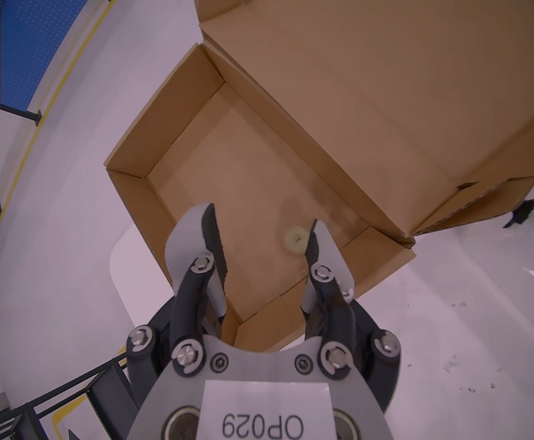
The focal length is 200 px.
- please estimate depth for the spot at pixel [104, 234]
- 138.6 cm
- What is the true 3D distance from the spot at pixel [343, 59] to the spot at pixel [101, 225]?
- 172.5 cm
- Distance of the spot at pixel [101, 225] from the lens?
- 139.9 cm
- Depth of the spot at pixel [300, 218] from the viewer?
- 24.1 cm
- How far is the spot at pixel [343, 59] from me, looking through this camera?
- 18.3 cm
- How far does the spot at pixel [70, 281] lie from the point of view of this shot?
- 152.2 cm
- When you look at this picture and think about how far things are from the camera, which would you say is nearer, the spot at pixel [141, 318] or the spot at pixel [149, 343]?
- The spot at pixel [149, 343]
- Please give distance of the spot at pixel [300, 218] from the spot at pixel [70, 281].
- 208.0 cm
